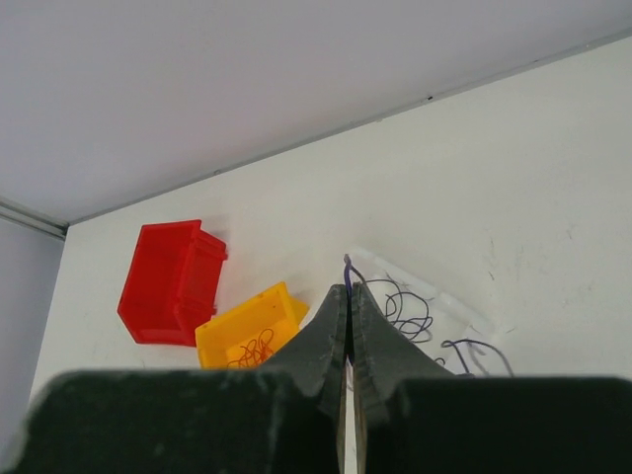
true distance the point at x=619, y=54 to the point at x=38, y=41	29.2 inches
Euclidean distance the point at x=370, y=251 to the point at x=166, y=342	13.1 inches
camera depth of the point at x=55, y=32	21.3 inches
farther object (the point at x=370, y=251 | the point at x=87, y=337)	the point at x=87, y=337
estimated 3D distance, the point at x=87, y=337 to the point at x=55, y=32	19.6 inches
